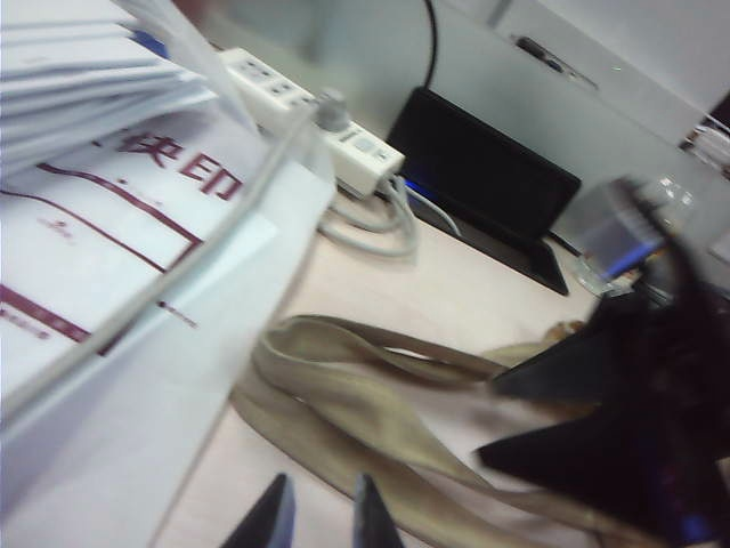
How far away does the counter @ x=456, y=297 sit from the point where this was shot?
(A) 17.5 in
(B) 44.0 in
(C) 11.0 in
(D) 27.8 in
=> A
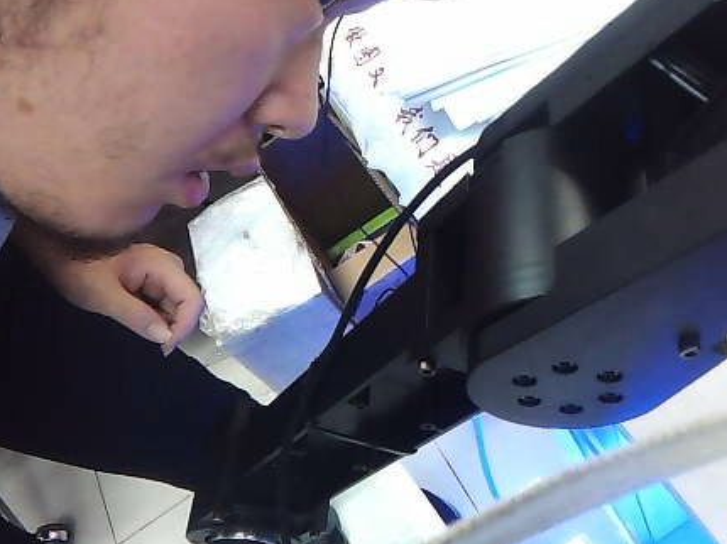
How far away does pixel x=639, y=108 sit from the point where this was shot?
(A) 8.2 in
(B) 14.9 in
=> A
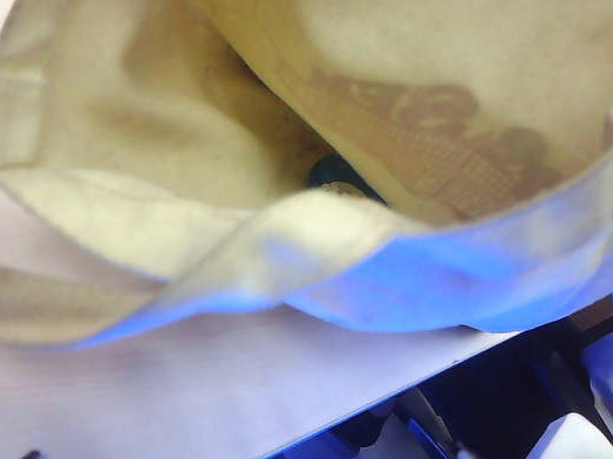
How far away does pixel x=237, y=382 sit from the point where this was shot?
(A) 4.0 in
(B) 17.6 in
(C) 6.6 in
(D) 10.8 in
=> D
